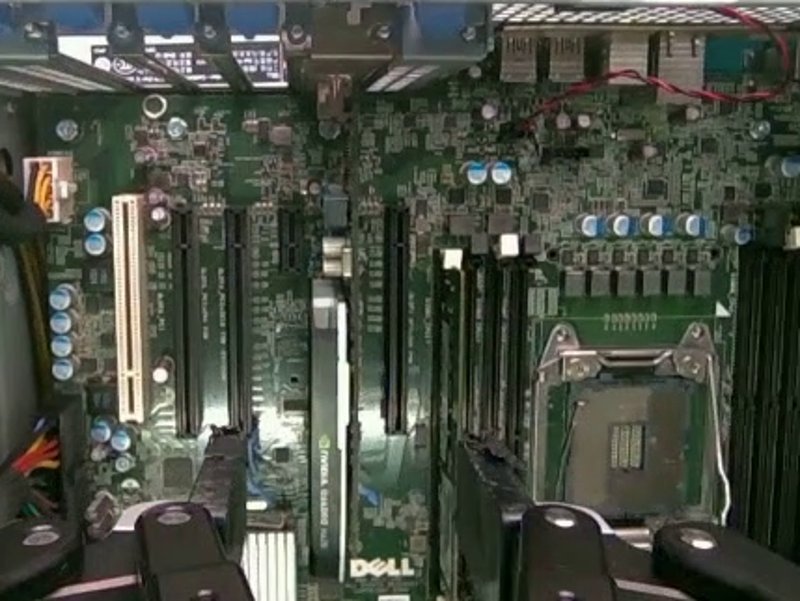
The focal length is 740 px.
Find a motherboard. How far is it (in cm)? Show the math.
Pixel: (418, 273)
Edges: (60, 386), (739, 318)
Size in the image = sqrt((739 - 60)^2 + (386 - 318)^2) = 682 px
Physical size: about 27.4 cm
Depth = focal length * physical size / size in the image = 740 * 27.4 / 682 = 29.7 cm
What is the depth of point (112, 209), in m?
0.269
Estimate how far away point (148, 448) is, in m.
0.292
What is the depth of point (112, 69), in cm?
21.5
